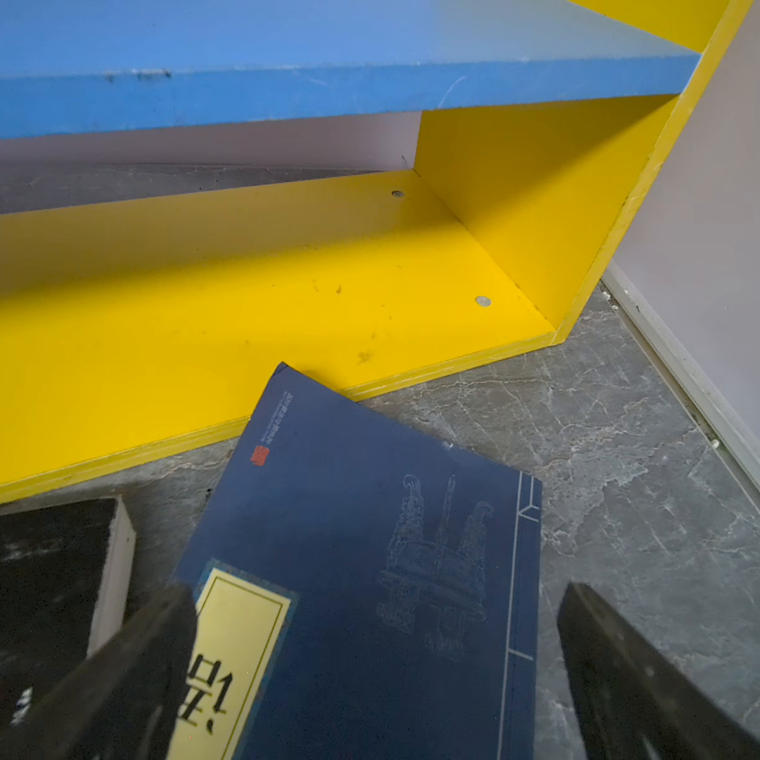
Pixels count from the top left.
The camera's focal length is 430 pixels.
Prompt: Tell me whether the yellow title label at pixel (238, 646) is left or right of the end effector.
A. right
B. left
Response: B

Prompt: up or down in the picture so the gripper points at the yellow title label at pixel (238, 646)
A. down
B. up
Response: A

